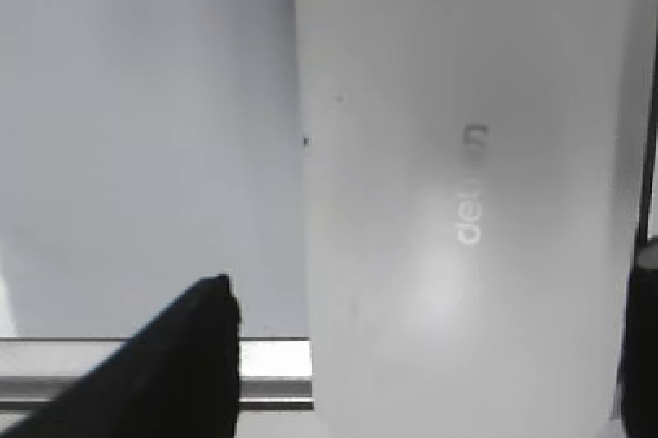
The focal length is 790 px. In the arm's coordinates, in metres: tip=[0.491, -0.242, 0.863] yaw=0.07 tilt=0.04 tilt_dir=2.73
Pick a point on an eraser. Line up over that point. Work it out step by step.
Eraser: at (465, 125)
Spot straight below the gripper: (431, 212)
Offset right in the picture ≈ 0.006 m
Offset up in the picture ≈ 0.018 m
Picture right, in the arm's axes = (cos(yaw), sin(yaw)) = (cos(0.07), sin(0.07)) = (0.998, 0.070)
Picture up, in the arm's axes = (-sin(yaw), cos(yaw)) = (-0.070, 0.998)
Move = offset right × picture right + offset up × picture up = 0.006 × (0.998, 0.070) + 0.018 × (-0.070, 0.998) = (0.005, 0.018) m
Target = tip + move = (0.491, -0.242) + (0.005, 0.018) = (0.496, -0.224) m
Distance to move = √(0.005² + 0.018²) = 0.019 m
Lined up before the move (within 0.02 m)? 0.019 < 0.02, so yes
